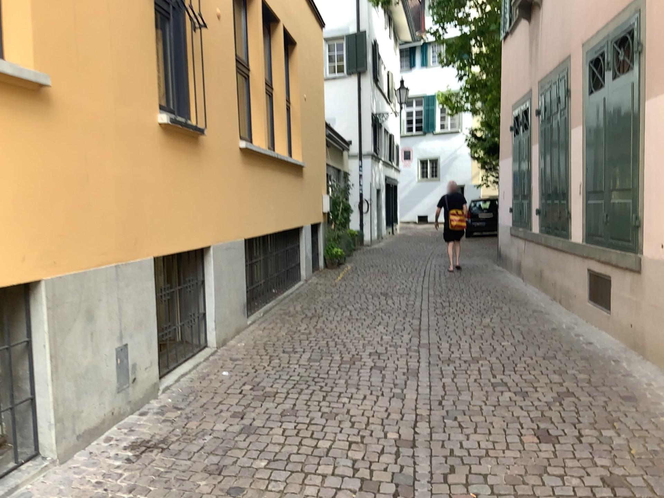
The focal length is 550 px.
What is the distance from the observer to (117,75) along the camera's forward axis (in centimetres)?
364

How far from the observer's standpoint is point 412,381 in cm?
443

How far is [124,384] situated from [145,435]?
444mm

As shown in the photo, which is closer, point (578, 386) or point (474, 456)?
point (474, 456)

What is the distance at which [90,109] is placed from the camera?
132 inches

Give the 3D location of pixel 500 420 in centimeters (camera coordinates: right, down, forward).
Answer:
(113, 111, 360)

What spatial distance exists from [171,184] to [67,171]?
132 centimetres

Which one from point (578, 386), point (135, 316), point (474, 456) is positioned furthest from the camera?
point (578, 386)

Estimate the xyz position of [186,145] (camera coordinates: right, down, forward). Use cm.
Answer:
(-119, -89, 472)

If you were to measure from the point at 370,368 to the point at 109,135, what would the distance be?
2.79 metres

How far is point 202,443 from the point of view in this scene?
3.32 meters

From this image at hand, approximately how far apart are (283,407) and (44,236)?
1.93m

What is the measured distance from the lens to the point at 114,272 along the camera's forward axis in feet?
11.8

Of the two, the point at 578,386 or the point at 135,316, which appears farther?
the point at 578,386

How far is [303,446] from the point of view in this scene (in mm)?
3289

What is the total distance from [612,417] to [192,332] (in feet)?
10.9

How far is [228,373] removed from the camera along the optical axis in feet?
15.3

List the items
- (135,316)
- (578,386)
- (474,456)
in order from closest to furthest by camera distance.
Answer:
1. (474,456)
2. (135,316)
3. (578,386)

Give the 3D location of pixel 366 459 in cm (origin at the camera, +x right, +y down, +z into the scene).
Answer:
(22, 119, 313)

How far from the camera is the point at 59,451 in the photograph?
3078 mm

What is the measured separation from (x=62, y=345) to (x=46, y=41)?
1.67 m

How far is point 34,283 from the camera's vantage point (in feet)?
9.60
